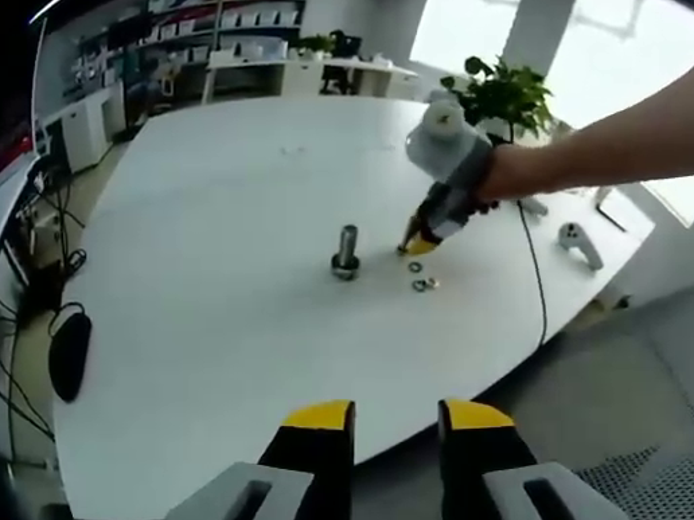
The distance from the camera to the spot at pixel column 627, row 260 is 53.0 centimeters.
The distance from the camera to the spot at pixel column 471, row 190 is 28.2 centimeters.
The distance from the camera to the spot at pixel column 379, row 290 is 34.6 centimeters.
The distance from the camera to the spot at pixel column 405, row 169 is 60.6 centimeters.
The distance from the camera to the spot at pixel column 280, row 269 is 35.4 centimeters.
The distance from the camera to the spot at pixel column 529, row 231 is 50.5 centimeters.
